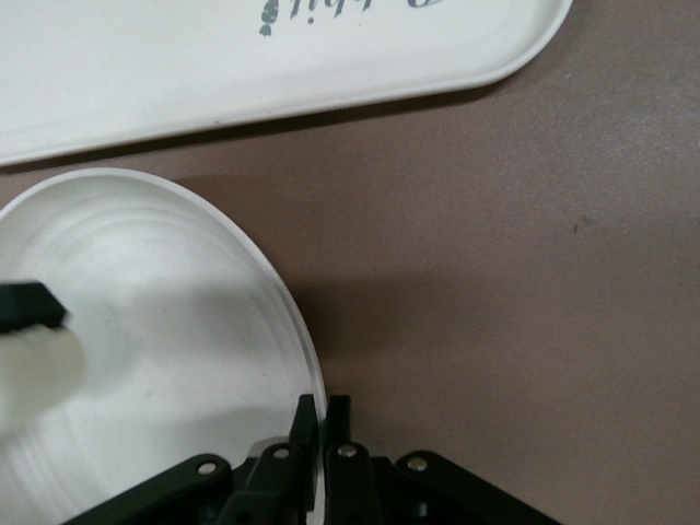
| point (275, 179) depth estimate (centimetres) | 18 |
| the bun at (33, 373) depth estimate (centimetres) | 19 |
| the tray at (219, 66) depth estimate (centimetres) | 17 |
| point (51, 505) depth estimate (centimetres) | 19 |
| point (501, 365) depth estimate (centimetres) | 16 |
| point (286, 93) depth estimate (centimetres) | 17 |
